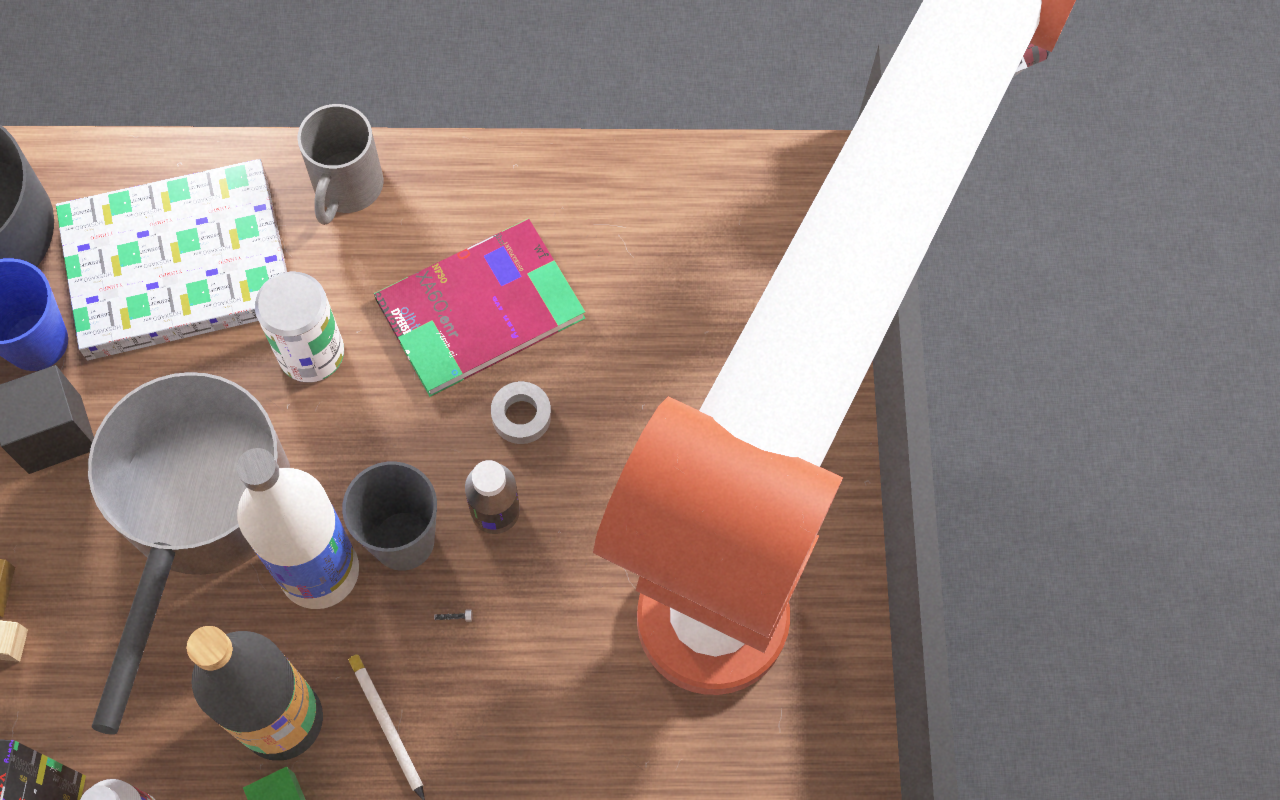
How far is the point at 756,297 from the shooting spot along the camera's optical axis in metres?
1.644

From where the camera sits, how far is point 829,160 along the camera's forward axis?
5.589ft

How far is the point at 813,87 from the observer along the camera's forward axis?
272.2 centimetres

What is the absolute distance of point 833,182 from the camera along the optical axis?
107.7cm

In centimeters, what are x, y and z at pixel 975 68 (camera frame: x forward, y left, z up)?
(111.5, -23.1, 22.9)

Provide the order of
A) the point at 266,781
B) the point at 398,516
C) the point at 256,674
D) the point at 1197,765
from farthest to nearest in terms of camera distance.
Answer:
the point at 1197,765 > the point at 398,516 > the point at 266,781 > the point at 256,674

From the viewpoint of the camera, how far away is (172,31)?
2732 millimetres

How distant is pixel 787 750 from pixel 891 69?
0.654 metres

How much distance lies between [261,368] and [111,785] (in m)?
0.434

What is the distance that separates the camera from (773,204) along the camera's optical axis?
168.3cm

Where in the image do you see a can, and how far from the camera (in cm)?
(300, 326), 148.7 cm

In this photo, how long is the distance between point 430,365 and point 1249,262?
1590 millimetres

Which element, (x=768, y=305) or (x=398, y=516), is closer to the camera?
(x=768, y=305)

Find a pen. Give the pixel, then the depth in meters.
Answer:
(387, 725), 1.468 meters

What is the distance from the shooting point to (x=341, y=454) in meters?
1.572

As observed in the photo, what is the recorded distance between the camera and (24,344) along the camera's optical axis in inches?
59.77

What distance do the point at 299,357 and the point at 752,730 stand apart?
0.550 meters

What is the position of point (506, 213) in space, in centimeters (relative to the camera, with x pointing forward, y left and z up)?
(167.2, 13.8, 19.3)
